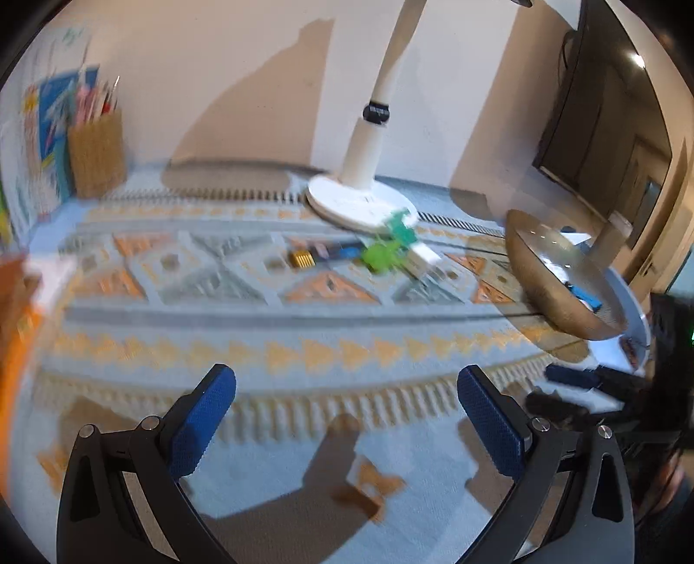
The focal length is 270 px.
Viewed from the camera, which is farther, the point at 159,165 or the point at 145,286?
the point at 159,165

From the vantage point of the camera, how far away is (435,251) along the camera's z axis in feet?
1.07

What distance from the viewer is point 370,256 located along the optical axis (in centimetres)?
25.5

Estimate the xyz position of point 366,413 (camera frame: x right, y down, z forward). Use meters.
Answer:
(0.014, 0.078, 0.156)

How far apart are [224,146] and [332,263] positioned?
278mm

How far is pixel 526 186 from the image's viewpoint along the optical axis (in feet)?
1.59

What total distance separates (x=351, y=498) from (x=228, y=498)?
67 mm

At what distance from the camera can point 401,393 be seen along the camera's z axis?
0.564 feet

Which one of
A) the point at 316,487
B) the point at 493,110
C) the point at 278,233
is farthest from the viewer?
the point at 493,110

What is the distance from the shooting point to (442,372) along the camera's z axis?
0.632ft

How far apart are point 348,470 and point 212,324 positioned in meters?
0.13

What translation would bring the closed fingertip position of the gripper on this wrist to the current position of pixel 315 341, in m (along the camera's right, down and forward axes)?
(-0.020, 0.002, 0.056)

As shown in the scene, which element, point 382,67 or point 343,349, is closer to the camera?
point 343,349

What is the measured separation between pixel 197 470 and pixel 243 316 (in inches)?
4.48

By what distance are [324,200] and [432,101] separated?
266 mm

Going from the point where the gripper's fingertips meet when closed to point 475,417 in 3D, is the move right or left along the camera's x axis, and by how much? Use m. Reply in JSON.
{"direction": "right", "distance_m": 0.052}

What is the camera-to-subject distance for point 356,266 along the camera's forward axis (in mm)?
261

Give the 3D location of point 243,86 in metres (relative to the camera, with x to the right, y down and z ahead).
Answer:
(-0.145, -0.294, 0.282)

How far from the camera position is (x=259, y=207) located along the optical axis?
30.0 cm

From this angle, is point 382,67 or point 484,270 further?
point 484,270

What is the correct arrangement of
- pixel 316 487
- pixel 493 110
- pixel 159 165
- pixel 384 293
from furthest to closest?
pixel 493 110 > pixel 159 165 > pixel 384 293 > pixel 316 487

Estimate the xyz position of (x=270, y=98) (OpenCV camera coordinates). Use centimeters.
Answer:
(-10.8, -28.0, 30.6)

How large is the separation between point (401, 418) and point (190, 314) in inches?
6.52

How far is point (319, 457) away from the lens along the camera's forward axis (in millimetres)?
128

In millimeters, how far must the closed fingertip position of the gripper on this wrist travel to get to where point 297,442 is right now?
58

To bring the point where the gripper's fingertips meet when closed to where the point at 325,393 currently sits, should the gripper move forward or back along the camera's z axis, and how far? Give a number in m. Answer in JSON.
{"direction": "forward", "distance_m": 0.029}

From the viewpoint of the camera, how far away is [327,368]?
173mm
